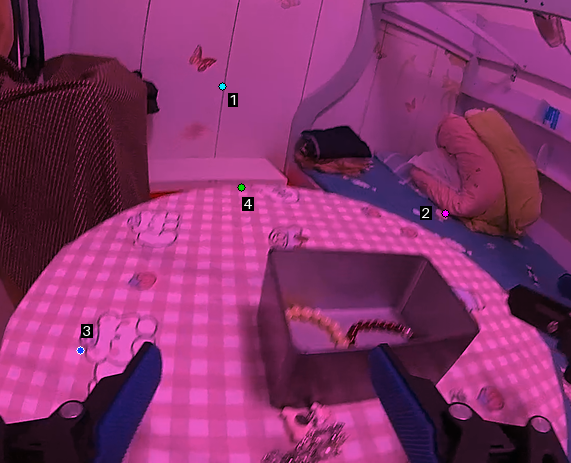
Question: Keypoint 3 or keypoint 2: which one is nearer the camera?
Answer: keypoint 3

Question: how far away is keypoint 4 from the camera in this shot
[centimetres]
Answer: 47.5

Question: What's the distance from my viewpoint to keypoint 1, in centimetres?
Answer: 135.3

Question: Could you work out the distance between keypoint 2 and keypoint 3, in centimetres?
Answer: 150.9

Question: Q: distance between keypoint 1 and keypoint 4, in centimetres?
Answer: 109.8

